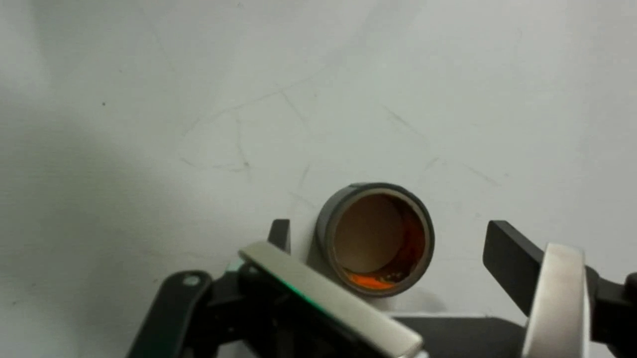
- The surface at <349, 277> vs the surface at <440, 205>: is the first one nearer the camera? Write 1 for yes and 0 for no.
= 1
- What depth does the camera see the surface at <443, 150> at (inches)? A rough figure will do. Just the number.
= 7
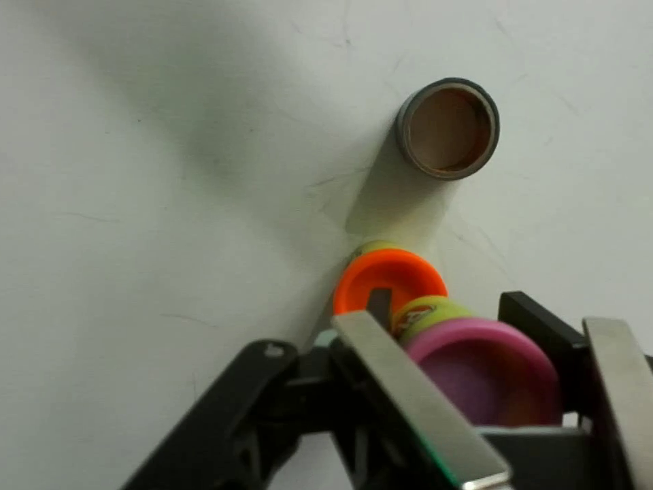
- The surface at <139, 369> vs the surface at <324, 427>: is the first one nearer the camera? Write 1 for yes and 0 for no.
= 0
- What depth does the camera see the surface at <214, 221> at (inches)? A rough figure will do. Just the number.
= 11
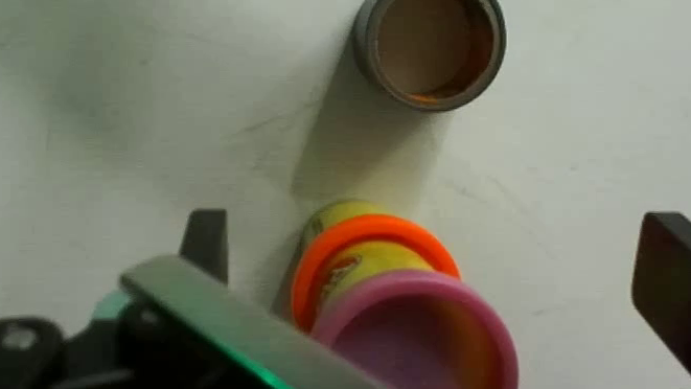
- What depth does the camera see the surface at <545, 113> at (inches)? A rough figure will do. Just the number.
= 11
